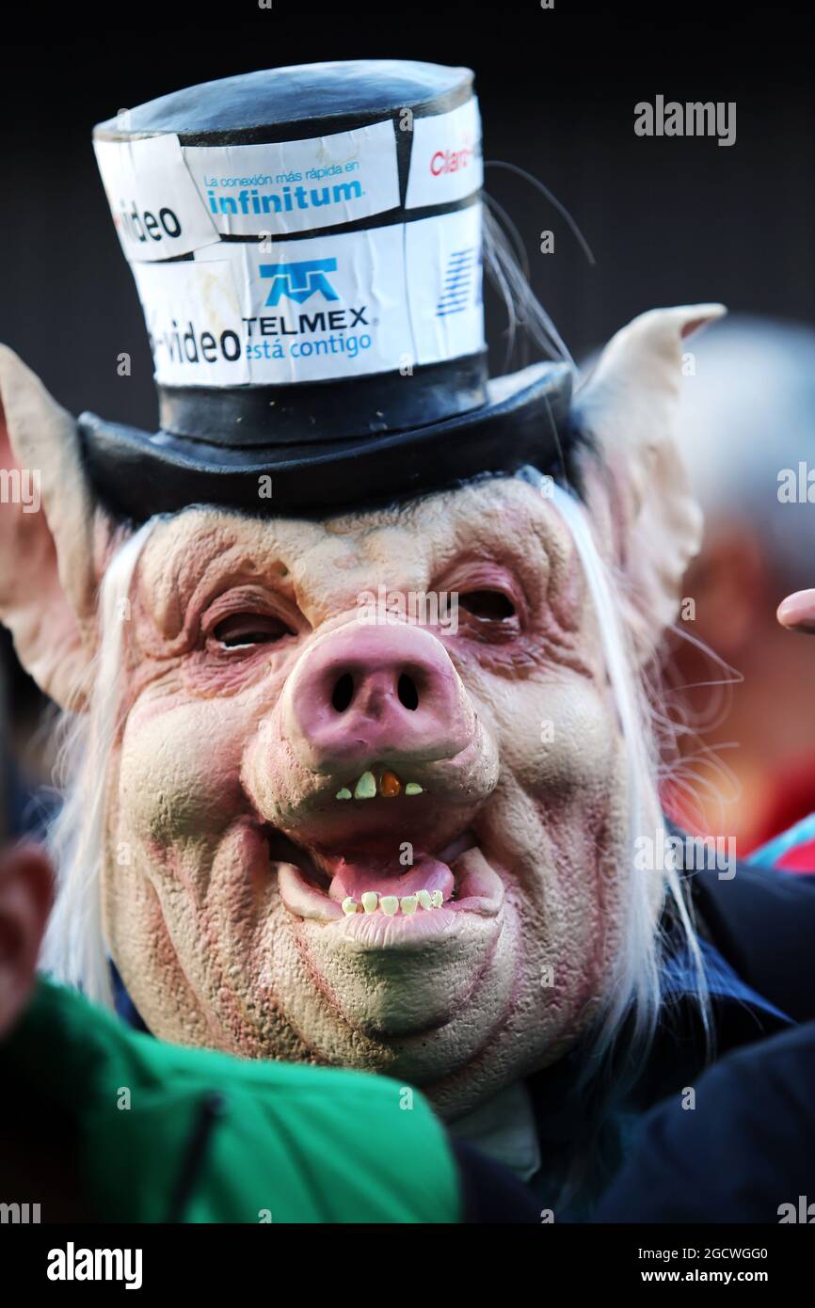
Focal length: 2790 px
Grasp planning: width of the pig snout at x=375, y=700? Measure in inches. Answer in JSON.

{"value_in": 3.2}

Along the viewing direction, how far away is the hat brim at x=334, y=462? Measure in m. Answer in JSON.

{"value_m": 1.327}

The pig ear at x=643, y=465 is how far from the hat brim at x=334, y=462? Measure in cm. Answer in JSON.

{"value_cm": 20.4}

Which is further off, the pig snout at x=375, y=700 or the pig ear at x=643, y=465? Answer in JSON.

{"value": "pig ear"}

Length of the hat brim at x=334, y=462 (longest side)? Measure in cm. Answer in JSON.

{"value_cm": 23.2}

